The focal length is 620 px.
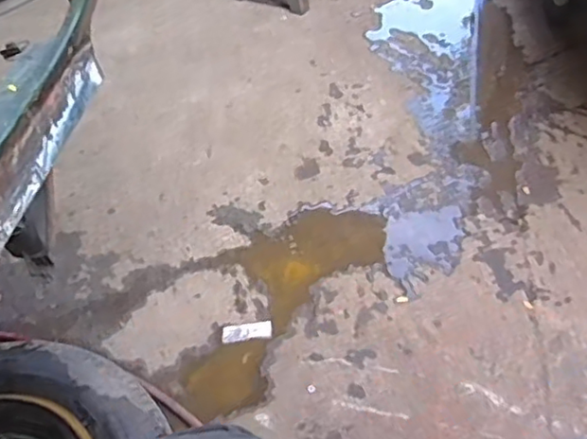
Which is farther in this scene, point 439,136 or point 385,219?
point 439,136

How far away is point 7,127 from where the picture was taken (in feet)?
1.749

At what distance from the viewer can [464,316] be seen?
112.2 centimetres

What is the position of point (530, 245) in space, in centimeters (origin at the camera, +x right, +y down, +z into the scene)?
(47.1, 5.2, 124.0)

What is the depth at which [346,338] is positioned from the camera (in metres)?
1.108

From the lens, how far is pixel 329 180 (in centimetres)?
139.1

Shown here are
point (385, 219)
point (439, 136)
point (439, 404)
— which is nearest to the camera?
point (439, 404)

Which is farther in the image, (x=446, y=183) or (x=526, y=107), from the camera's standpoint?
(x=526, y=107)

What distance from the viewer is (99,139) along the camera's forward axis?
5.209 feet

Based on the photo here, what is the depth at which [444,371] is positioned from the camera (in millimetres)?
1049

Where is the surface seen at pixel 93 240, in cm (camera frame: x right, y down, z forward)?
(-42.5, 4.5, 132.6)

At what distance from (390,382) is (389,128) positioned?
696 mm

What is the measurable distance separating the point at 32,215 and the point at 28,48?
7.85 inches

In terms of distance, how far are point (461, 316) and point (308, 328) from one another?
0.277 m

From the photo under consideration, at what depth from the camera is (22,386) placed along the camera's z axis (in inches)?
36.46

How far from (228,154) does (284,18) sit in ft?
2.221

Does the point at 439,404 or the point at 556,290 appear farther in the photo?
the point at 556,290

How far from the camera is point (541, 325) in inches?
43.56

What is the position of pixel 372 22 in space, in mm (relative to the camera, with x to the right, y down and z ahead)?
(243, -607, 1919)

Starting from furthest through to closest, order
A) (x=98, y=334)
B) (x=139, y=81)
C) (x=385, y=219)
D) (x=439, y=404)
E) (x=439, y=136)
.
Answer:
(x=139, y=81) → (x=439, y=136) → (x=385, y=219) → (x=98, y=334) → (x=439, y=404)

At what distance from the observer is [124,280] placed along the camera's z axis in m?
1.238

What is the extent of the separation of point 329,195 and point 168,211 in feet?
1.167

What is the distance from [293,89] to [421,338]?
0.821 meters
